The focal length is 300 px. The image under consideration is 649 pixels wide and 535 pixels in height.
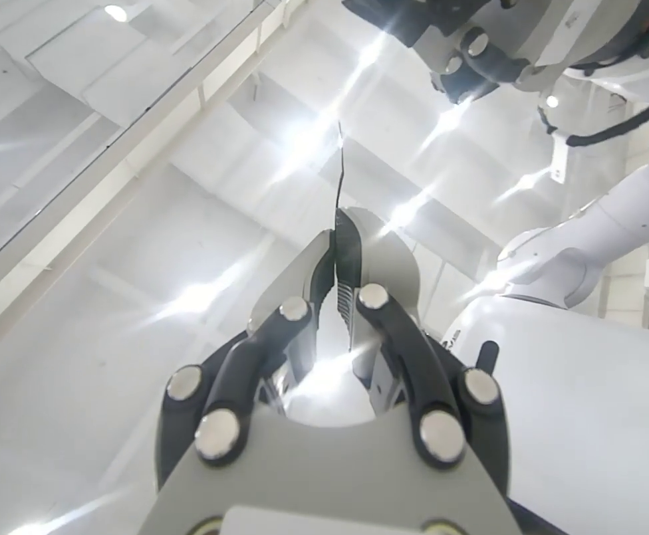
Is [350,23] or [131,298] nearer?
[131,298]

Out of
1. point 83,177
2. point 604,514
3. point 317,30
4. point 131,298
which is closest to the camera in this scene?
point 604,514

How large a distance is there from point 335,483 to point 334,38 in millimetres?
4694

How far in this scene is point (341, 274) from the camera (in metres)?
0.12

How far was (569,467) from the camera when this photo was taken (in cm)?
30.4

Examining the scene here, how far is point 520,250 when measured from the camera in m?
0.53

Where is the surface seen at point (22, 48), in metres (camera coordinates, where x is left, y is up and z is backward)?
(2.556, 1.860, -2.348)

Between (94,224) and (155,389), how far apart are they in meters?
1.51

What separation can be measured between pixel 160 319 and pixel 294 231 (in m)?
1.48

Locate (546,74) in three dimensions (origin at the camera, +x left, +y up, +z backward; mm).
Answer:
(-111, 97, -132)

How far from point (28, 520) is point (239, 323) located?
184.6cm

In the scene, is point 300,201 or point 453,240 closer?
point 300,201

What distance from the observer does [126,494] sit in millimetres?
2639

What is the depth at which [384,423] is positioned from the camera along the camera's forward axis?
72 millimetres

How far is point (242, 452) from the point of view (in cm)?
6.8

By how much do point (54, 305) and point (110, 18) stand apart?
2.67 meters

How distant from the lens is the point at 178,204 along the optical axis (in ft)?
9.81

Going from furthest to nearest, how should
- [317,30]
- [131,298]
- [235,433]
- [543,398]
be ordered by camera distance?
[317,30], [131,298], [543,398], [235,433]

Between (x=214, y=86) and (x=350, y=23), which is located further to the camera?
(x=350, y=23)

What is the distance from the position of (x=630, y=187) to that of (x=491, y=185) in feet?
14.15

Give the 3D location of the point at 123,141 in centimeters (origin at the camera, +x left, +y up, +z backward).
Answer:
(165.4, 105.5, -236.8)

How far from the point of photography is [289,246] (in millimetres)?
3263

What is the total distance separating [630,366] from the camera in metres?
0.30
